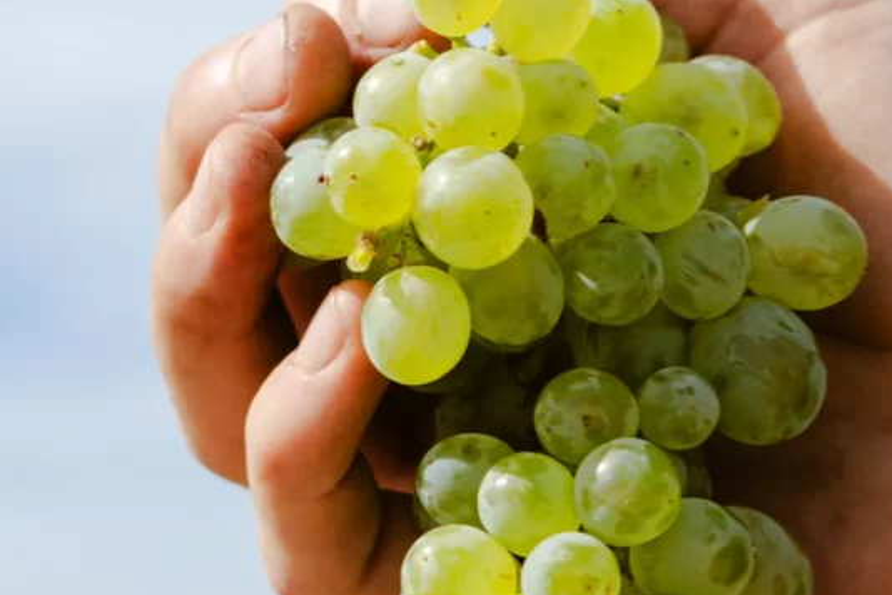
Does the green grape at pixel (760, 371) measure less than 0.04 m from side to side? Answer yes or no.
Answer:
yes
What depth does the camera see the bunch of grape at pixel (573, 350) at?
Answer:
0.303 m
